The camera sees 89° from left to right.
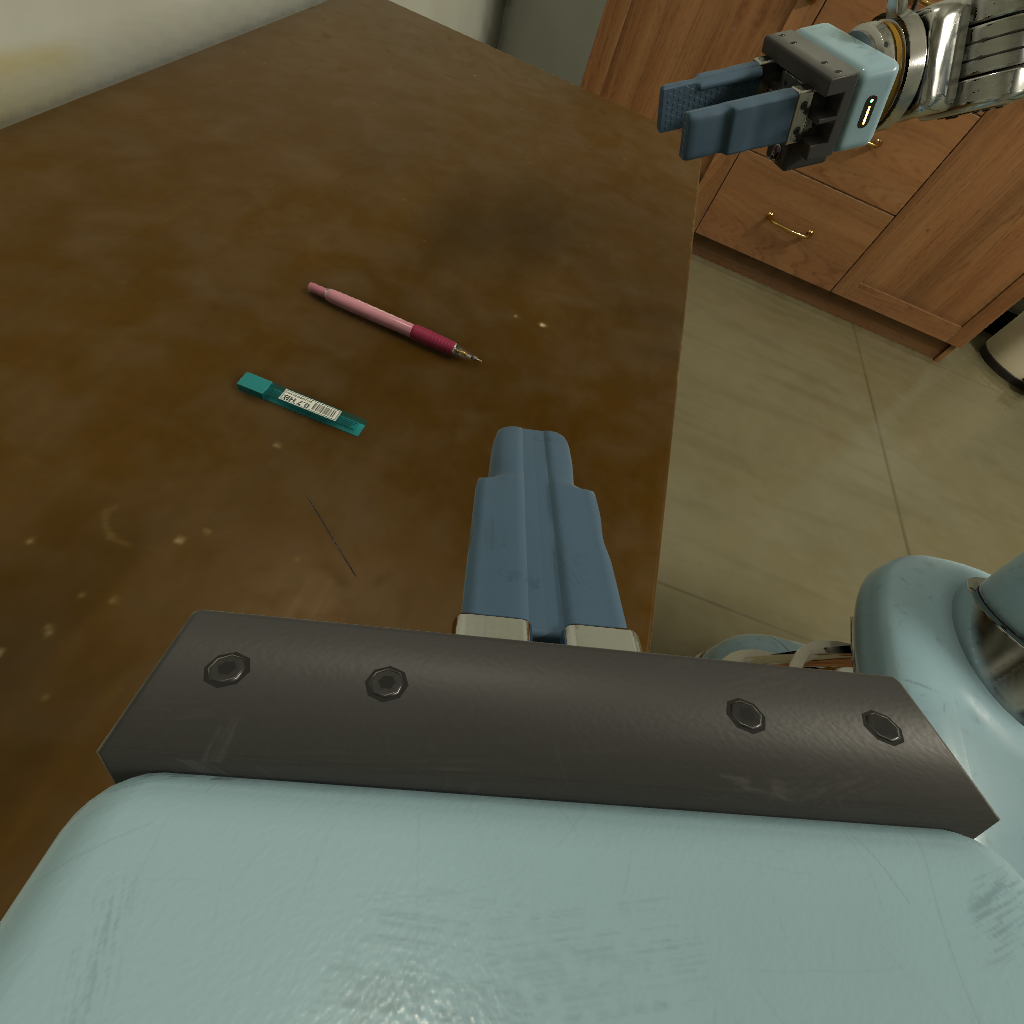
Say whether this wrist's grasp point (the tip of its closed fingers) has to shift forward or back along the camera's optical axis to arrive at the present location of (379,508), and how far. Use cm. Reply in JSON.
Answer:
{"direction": "forward", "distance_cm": 17.0}

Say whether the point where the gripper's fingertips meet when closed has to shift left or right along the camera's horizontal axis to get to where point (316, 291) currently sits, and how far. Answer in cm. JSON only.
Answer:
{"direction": "left", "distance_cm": 15.5}

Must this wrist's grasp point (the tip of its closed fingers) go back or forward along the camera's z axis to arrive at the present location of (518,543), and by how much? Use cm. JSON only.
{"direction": "back", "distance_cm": 5.3}

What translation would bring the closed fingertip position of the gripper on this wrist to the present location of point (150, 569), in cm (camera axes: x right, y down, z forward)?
(-18.9, 4.1, 11.4)

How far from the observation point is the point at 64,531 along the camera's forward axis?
266 millimetres

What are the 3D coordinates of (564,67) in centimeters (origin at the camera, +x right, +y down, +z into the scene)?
(16.9, -143.3, 168.2)

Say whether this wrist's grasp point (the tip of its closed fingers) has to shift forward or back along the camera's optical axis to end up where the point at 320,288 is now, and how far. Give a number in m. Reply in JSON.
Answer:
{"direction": "forward", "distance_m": 0.251}

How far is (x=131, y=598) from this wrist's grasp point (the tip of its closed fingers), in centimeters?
22.5

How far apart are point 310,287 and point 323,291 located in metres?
0.011

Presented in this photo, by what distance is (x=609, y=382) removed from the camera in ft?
1.480

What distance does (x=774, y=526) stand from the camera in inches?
42.36

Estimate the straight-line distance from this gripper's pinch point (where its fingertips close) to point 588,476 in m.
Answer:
0.238

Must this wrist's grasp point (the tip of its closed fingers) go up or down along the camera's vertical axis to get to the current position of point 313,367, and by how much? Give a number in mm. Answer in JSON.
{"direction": "up", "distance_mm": 91}

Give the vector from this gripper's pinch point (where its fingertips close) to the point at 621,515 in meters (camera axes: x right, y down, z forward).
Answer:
(0.074, 0.014, 0.220)

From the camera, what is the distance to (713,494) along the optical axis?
107.9cm

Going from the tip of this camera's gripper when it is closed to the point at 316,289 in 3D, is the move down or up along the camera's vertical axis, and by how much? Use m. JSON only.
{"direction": "up", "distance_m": 0.160}

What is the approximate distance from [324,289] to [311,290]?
10 mm

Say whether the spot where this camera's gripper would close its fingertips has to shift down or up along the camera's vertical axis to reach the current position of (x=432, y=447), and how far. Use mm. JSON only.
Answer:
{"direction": "up", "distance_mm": 33}

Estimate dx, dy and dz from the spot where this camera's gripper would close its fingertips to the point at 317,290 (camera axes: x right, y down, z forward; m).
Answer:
(-0.154, -0.159, 0.251)
